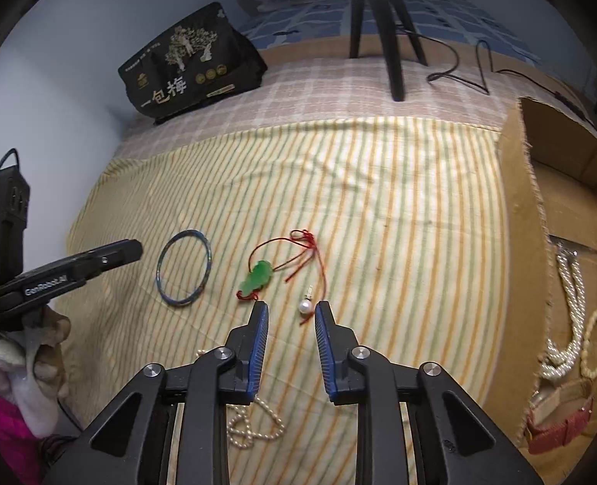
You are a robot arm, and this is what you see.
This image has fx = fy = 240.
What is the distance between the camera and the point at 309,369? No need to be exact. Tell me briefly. Approximately 135 millimeters.
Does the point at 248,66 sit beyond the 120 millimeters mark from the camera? Yep
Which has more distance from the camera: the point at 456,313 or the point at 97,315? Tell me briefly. The point at 97,315, it's more distant.
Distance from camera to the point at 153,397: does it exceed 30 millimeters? Yep
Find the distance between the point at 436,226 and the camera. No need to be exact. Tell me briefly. Depth: 143 millimeters.
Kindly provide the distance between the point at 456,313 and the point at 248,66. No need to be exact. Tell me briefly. Estimated: 363 millimeters.
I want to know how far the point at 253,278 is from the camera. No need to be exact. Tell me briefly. Approximately 167 millimeters.
